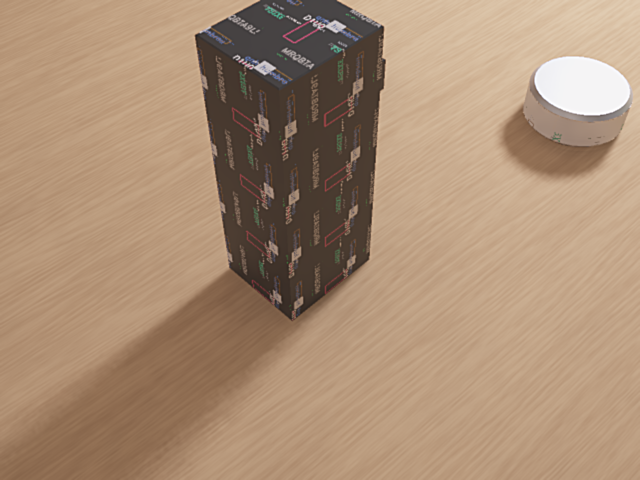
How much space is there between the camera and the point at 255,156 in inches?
17.65

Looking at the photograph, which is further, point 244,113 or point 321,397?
point 321,397

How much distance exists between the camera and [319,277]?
0.535 metres

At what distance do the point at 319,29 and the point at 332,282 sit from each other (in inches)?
7.63

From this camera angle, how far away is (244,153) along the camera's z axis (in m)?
0.456

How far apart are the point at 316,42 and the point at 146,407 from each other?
25.2 centimetres

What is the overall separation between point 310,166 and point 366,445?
6.87 inches

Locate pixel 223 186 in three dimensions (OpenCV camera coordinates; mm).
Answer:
(-62, -34, 503)

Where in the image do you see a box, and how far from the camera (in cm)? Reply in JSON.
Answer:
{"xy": [294, 142], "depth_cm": 42.6}

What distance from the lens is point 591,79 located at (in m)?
0.660

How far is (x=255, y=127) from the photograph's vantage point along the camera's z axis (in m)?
0.430

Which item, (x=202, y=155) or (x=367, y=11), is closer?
(x=202, y=155)

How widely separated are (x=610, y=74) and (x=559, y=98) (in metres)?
0.058

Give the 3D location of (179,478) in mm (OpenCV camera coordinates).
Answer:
(-84, 142, 469)

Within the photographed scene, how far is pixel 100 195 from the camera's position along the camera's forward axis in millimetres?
624

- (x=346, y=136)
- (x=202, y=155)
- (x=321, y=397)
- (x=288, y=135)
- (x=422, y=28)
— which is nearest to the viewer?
(x=288, y=135)

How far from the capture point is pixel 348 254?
0.548 metres

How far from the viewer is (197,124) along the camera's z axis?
2.228 ft
